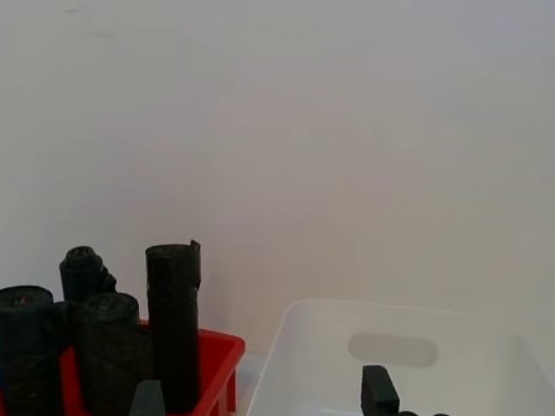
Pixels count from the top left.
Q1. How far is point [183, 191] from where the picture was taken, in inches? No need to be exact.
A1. ~21in

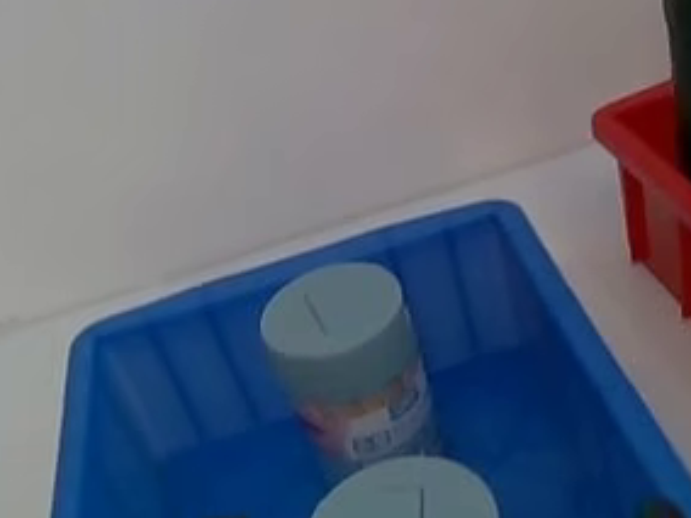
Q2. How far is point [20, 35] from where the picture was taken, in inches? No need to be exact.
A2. ~17in

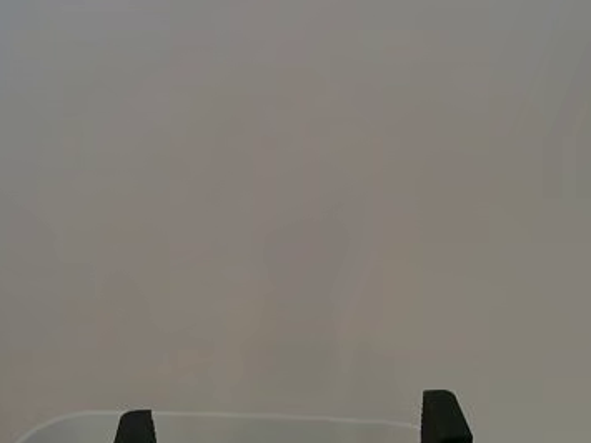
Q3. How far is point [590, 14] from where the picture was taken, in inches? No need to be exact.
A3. ~11in

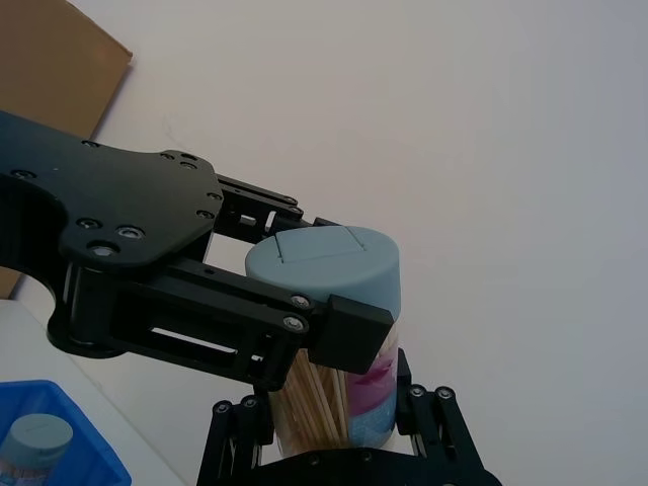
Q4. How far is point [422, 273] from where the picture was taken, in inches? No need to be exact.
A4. ~17in

